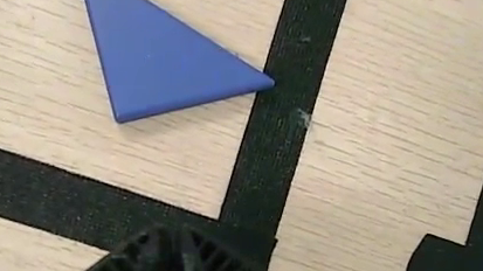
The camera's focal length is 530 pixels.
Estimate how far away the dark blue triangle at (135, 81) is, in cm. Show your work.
Actual size ≈ 3.4 cm
Edges: (113, 117), (176, 17)
Size in the image = √((176 - 113)² + (117 - 17)²) = 118 px
Depth = focal length × actual size / size in the image = 530 × 3.4 / 118 = 15.3 cm
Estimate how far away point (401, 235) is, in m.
0.168
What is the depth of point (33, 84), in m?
0.154
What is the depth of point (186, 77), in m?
0.151
